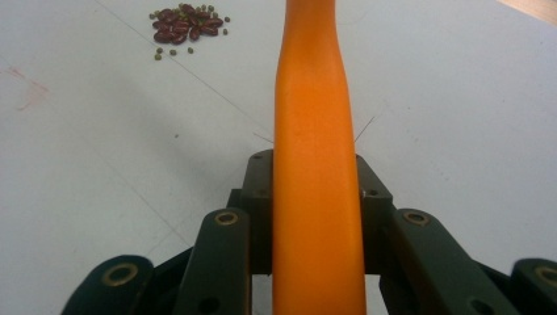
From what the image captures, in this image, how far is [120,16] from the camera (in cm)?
25.7

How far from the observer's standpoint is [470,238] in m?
0.182

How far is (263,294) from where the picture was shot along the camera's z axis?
6.39 inches

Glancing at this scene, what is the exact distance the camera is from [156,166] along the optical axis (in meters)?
0.191

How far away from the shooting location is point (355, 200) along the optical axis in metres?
0.076

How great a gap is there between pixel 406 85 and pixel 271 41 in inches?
4.86

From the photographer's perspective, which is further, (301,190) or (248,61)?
(248,61)

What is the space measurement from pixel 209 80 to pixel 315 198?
0.181 meters

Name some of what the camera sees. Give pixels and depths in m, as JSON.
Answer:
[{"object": "handle", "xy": [315, 118], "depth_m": 0.086}]

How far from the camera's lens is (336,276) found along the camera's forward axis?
6.9 cm

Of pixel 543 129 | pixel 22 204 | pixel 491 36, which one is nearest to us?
pixel 22 204

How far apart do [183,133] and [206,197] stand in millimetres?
53

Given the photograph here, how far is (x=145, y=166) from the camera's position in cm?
19.0

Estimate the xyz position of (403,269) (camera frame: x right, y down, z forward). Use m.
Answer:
(0.028, 0.025, 0.063)

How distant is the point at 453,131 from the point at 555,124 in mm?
89

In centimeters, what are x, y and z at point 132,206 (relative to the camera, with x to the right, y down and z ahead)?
(-9.1, 3.1, 17.7)

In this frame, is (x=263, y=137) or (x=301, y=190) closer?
(x=301, y=190)

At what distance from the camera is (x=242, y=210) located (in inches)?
3.02
